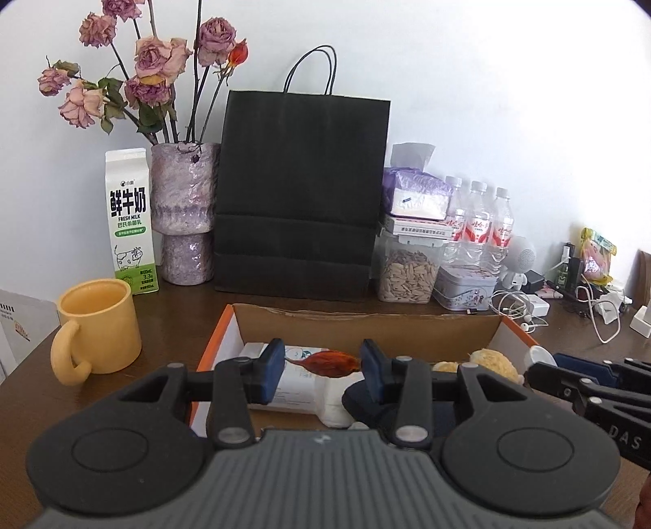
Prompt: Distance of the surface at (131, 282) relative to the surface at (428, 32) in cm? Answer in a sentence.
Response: Between the surface at (428, 32) and the surface at (131, 282), the distance is 71.1 cm.

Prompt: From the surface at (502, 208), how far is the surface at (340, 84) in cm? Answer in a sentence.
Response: The distance of the surface at (502, 208) from the surface at (340, 84) is about 40.4 cm.

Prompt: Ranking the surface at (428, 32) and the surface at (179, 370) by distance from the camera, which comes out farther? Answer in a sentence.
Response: Of the surface at (428, 32) and the surface at (179, 370), the one with the larger depth is the surface at (428, 32).

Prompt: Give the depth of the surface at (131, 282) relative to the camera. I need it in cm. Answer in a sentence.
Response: The surface at (131, 282) lies at roughly 41.6 cm from the camera.

